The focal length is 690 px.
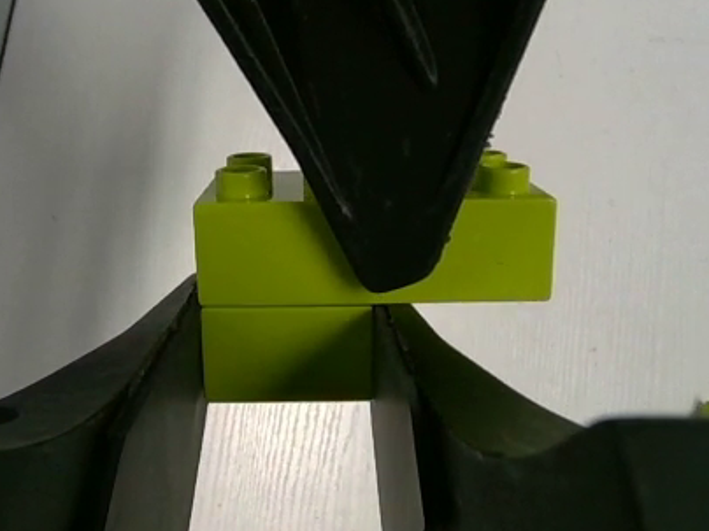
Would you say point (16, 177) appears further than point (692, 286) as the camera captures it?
No

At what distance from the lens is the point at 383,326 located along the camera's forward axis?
119mm

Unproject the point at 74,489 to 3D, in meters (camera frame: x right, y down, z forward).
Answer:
(-0.025, 0.020, 0.062)

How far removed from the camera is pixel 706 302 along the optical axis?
442 millimetres

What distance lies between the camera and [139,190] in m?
0.338

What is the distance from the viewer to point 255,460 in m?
0.344

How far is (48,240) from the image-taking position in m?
0.322

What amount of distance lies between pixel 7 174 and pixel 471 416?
12.01 inches

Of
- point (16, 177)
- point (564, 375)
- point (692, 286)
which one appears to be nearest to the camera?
point (16, 177)

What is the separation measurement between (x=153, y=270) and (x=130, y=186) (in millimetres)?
44

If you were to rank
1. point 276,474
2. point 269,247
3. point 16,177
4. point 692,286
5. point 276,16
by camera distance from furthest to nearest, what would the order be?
point 692,286 → point 276,474 → point 16,177 → point 269,247 → point 276,16

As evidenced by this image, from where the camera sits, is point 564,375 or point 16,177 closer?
point 16,177

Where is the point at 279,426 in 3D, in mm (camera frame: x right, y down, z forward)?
(-38, 81, 350)

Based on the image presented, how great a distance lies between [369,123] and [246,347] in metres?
0.049

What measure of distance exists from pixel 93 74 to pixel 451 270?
0.905 feet

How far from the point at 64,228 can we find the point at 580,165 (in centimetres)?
29.8

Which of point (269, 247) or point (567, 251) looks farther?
point (567, 251)

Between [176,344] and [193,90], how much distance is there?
269 mm

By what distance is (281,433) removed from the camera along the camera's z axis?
350 millimetres

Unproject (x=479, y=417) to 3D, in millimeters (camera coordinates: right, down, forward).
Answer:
(14, 17, 79)

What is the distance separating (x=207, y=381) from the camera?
0.130 meters

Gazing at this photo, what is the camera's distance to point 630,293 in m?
0.424

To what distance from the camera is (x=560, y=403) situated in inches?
15.82
